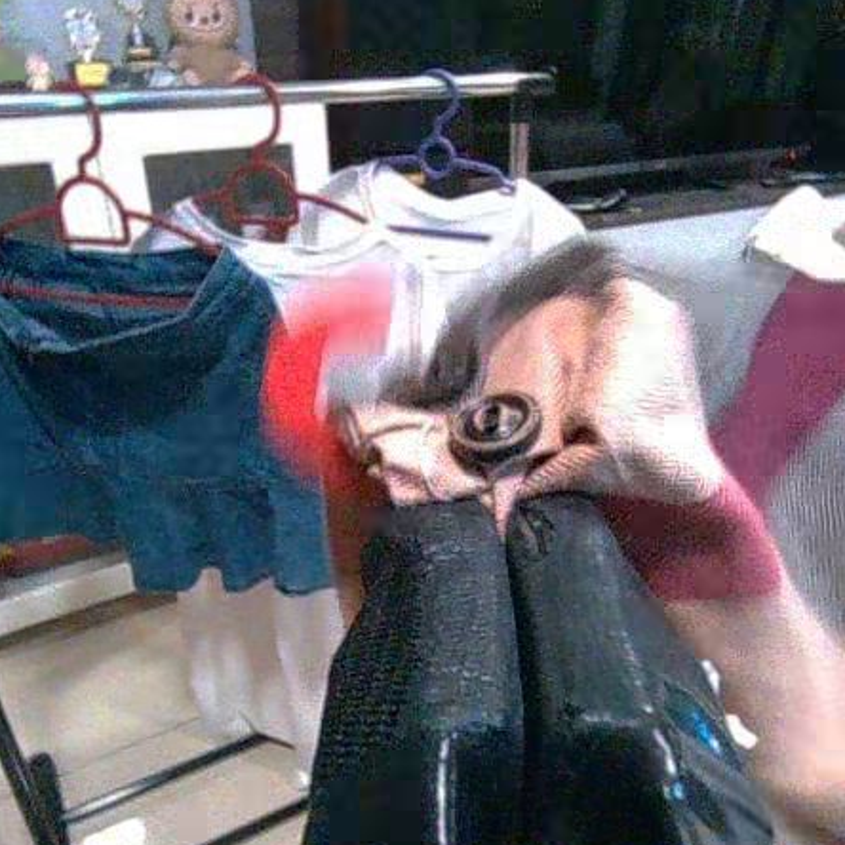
For the round button at column 493, row 431, the width is 1.1 cm.
The distance between the lens and the round button at column 493, row 431 is 9.1 cm.
